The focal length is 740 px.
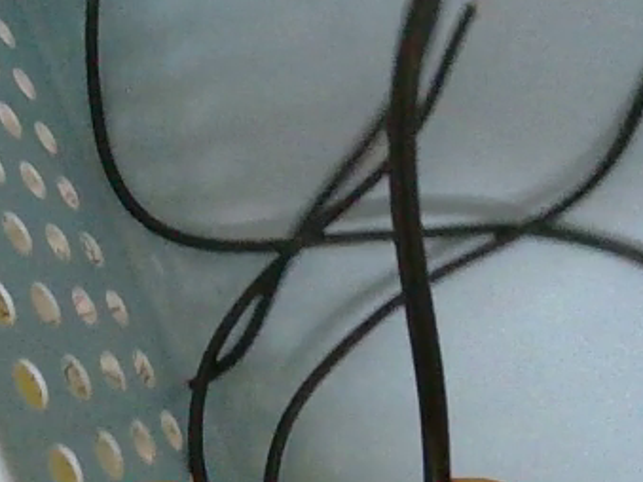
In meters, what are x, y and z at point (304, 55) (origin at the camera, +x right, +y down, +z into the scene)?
(-0.004, -0.047, 0.189)

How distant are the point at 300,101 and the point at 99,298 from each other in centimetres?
7.0

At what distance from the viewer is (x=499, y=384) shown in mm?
173

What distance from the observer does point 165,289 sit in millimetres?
184

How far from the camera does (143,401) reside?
0.157 metres

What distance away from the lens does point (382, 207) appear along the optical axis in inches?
7.15

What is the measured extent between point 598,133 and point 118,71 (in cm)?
12.2

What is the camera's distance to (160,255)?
186 millimetres

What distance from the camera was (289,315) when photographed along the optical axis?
7.10 inches

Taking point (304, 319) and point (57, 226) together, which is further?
point (304, 319)

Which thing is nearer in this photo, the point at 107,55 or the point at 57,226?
the point at 57,226

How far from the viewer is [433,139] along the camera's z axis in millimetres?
183

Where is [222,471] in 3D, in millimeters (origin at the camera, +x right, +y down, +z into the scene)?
(-23, 55, 175)

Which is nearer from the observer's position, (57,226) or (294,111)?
(57,226)

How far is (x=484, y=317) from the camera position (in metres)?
0.176

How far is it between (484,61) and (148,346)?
107 millimetres

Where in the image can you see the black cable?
[410,257]

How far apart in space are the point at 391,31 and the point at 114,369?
10.6 centimetres
